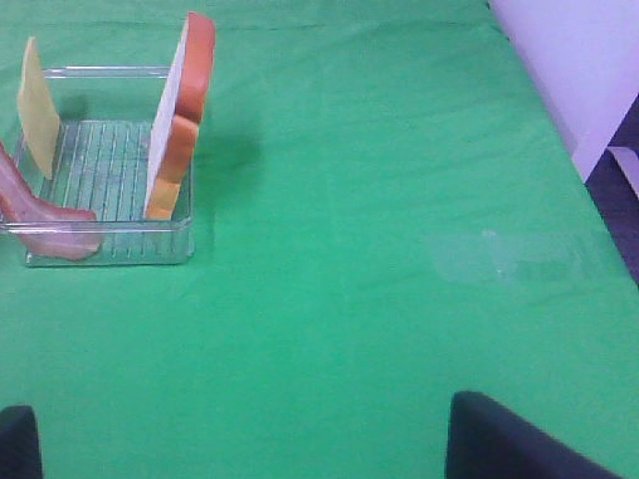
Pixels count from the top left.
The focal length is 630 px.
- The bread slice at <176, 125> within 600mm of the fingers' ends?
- yep
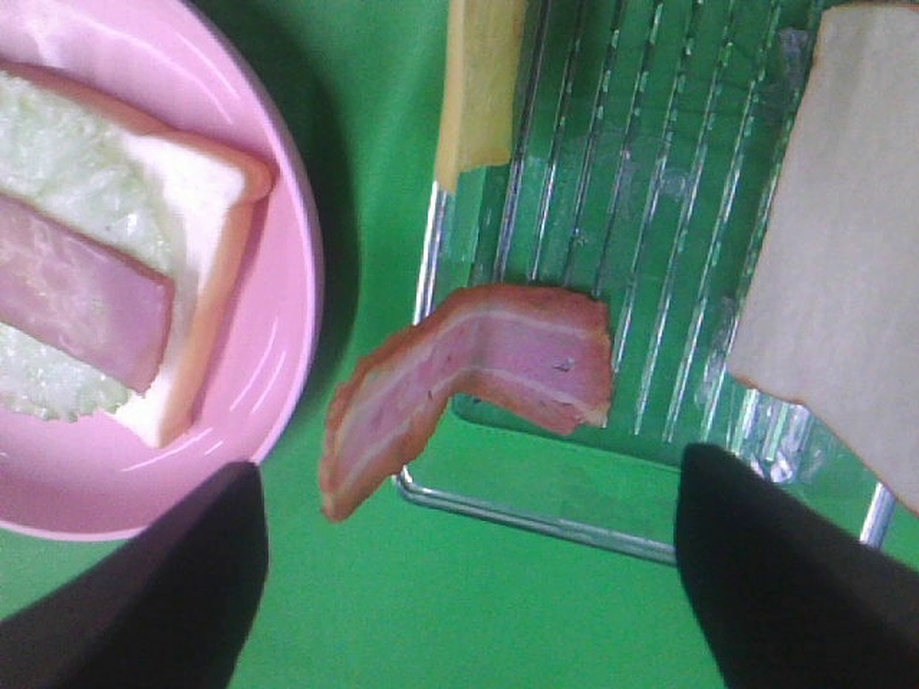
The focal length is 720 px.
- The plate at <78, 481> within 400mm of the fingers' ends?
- yep
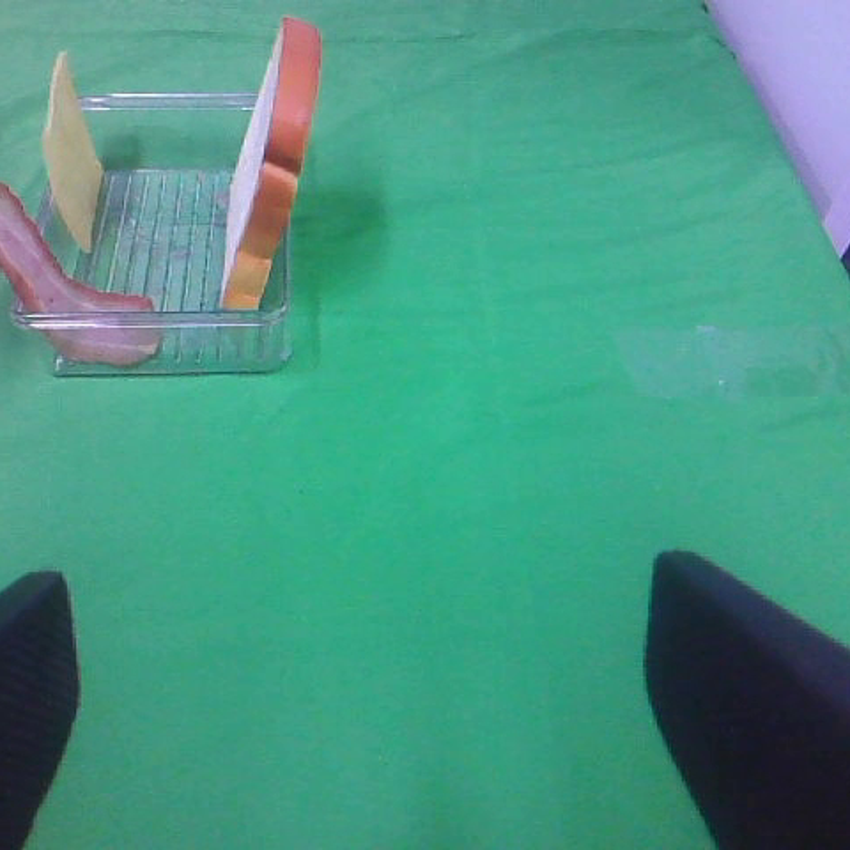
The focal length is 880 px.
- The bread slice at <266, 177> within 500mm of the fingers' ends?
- yep
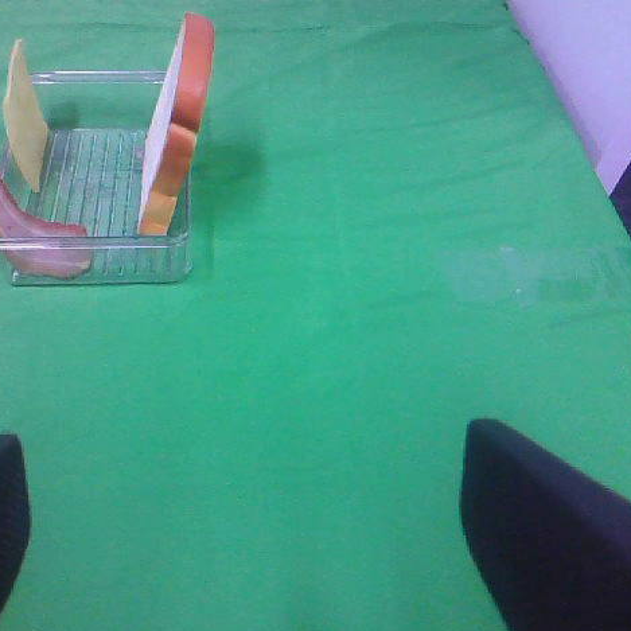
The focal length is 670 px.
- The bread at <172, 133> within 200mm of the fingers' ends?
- nope
